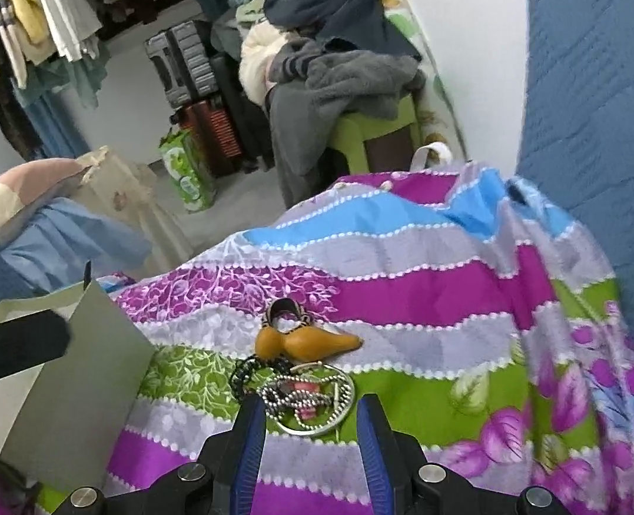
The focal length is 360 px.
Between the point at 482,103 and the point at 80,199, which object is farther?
the point at 80,199

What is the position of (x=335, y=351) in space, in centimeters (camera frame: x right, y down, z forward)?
(1.5, 7.6, 28.8)

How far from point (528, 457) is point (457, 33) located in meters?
0.716

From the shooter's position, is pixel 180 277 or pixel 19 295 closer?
pixel 180 277

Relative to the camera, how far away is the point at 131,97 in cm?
198.4

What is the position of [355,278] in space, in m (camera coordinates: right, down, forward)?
(0.038, 0.020, 0.357)

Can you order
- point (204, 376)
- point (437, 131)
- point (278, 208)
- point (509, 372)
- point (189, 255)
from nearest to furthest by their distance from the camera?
point (509, 372) < point (204, 376) < point (437, 131) < point (189, 255) < point (278, 208)

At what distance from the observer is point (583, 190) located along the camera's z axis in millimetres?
253

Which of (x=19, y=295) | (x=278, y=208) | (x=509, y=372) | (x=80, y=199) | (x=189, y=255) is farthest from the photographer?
(x=278, y=208)

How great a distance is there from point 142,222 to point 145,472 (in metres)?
0.793

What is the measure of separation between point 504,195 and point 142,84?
2.325 metres

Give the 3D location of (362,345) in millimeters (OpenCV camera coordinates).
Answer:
(38, 71, 290)

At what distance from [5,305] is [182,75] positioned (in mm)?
1433

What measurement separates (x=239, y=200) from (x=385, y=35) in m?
0.952

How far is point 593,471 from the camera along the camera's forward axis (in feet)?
0.463

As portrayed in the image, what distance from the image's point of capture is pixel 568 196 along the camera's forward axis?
0.916 feet

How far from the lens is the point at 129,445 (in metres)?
0.250

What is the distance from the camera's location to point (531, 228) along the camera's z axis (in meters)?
0.284

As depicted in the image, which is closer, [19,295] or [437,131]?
[19,295]

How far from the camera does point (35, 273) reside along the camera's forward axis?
0.477m

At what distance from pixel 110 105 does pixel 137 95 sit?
0.720 ft

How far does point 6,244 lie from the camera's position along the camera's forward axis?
0.458 meters

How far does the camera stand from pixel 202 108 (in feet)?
5.079
